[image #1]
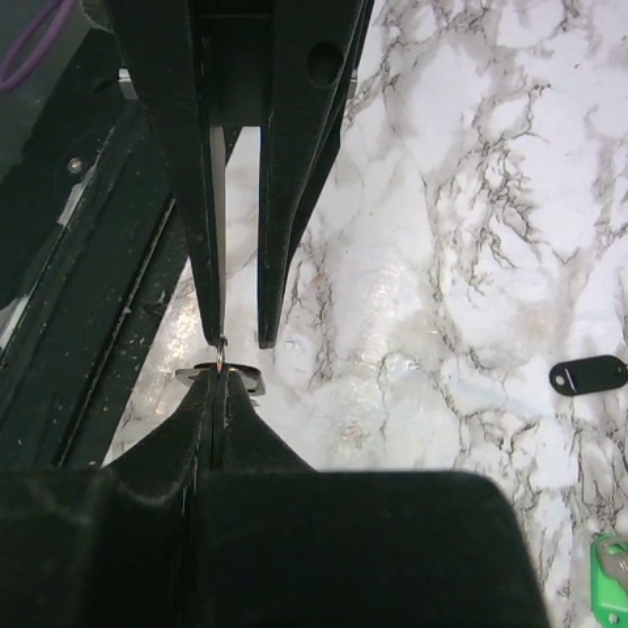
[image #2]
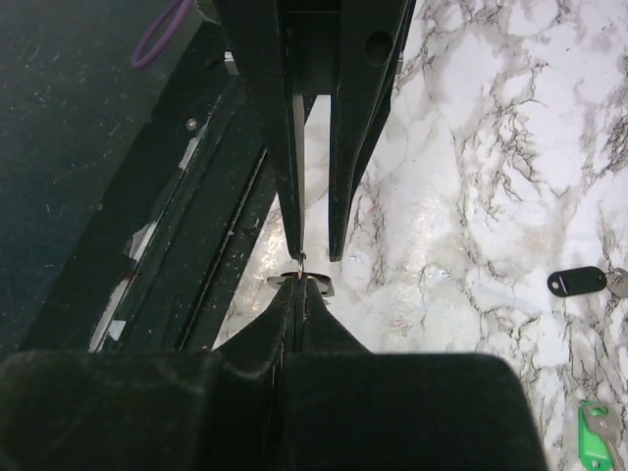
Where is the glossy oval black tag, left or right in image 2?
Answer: Right
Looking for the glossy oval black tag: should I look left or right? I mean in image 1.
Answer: Right
